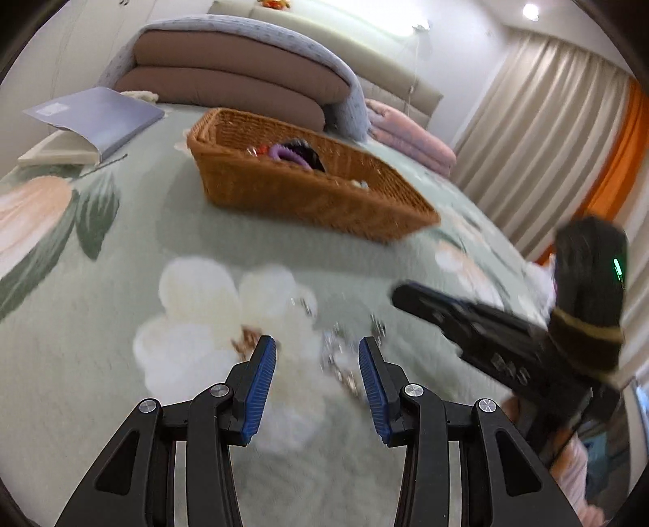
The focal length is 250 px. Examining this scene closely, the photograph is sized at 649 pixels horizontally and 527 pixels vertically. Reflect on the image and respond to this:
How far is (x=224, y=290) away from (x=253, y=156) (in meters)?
0.10

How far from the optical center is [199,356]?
0.393 ft

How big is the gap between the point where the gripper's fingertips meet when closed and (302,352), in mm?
26

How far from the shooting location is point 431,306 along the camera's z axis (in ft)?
0.47

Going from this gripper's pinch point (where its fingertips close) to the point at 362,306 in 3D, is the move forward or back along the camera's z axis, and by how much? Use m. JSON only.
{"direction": "forward", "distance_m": 0.072}

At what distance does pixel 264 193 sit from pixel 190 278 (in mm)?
98

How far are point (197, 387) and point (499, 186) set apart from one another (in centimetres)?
215.4

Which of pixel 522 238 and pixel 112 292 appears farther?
pixel 522 238

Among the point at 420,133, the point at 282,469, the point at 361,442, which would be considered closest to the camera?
the point at 282,469

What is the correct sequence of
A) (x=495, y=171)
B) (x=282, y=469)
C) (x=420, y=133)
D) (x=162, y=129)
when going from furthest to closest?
(x=495, y=171) → (x=420, y=133) → (x=162, y=129) → (x=282, y=469)

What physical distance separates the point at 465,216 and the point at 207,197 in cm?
82.5

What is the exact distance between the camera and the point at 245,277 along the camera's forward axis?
17.2 centimetres

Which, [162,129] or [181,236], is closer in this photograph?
[181,236]

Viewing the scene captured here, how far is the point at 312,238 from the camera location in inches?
9.36

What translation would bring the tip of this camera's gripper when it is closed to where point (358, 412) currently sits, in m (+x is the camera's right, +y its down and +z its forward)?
(0.024, 0.047, 0.005)

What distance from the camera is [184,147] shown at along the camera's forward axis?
279 millimetres

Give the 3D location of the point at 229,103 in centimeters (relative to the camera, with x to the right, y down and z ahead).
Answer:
(-22.9, -44.5, 49.8)

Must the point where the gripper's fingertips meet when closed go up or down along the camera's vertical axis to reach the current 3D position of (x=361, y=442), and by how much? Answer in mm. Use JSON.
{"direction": "down", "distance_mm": 61}

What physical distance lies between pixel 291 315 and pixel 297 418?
0.07 meters

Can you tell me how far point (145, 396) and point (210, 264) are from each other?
0.334ft

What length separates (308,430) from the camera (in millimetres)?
116

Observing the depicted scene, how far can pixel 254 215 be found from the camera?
0.23 meters

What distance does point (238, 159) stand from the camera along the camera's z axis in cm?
16.0

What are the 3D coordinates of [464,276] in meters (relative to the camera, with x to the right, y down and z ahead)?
(0.228, -0.002, 0.347)

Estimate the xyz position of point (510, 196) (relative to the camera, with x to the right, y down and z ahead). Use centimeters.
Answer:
(143.0, -61.3, 140.3)

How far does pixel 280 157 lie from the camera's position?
234 millimetres
